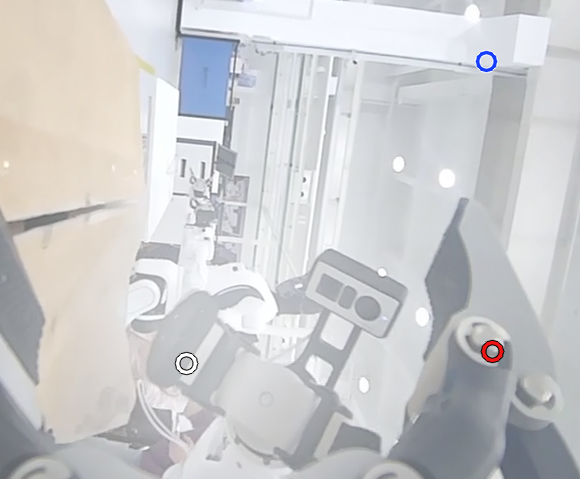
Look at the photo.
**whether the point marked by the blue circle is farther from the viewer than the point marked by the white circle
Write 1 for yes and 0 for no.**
1

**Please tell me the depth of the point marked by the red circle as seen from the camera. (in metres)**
0.09 meters.

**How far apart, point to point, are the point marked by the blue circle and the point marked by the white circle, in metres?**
5.36 meters.

